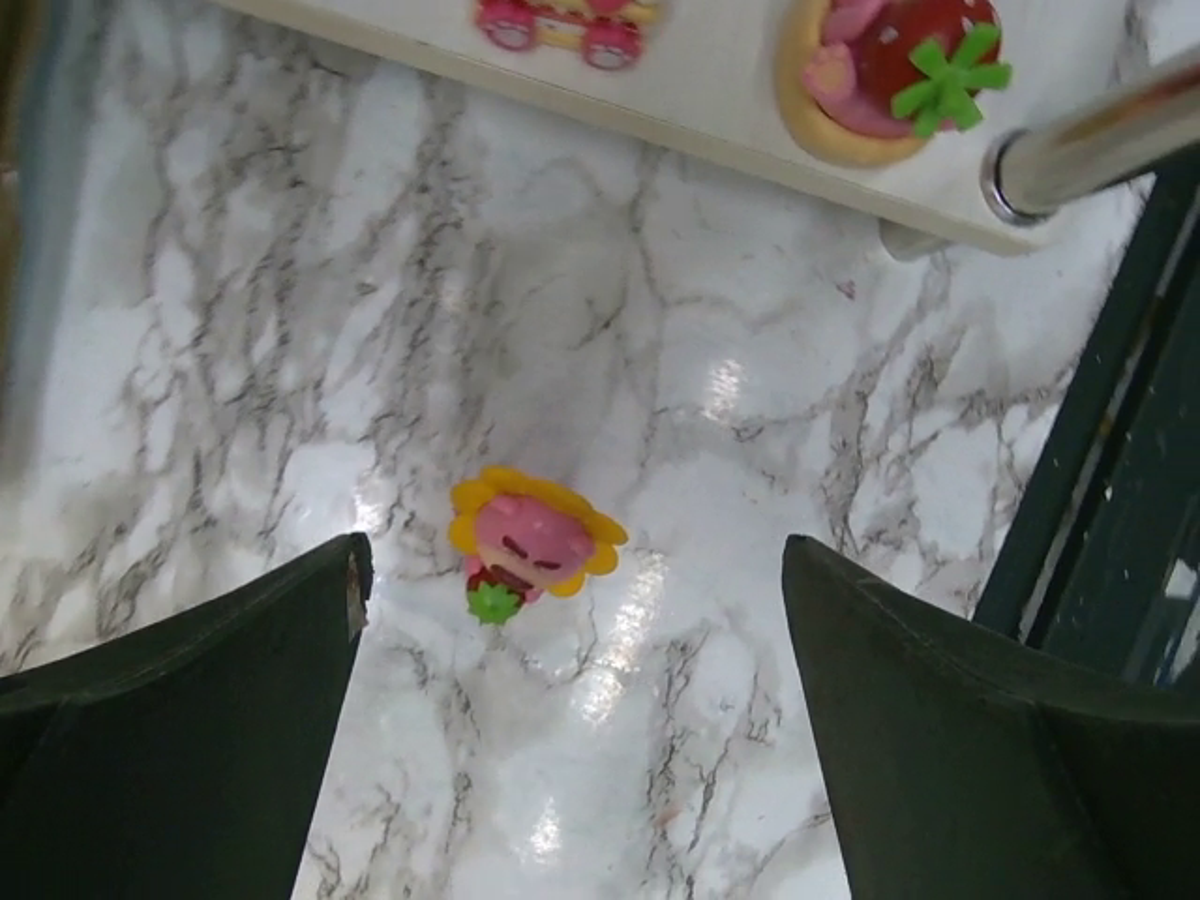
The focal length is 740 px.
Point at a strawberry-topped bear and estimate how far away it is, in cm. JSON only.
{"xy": [897, 66], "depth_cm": 17.3}
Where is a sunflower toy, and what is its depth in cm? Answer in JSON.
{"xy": [531, 535], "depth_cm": 22.2}
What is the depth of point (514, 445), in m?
0.272
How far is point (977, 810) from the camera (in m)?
0.073
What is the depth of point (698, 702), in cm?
28.9
